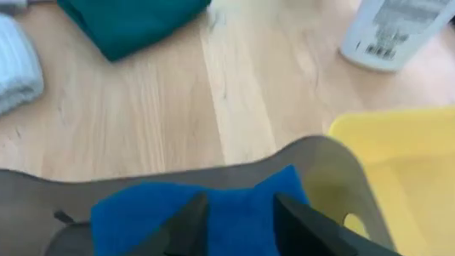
[request] what's the in-plane offset to the green cloth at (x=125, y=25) from the tool tip's line
[reply] Left: 94 millimetres, up: 80 millimetres
[request] How far am I from the yellow tray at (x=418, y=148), measured at the fingertips?
[reply] Approx. 198 millimetres
[request] Along the approach direction, how far is the green cloth past the fingertips?
[reply] Approx. 186 millimetres
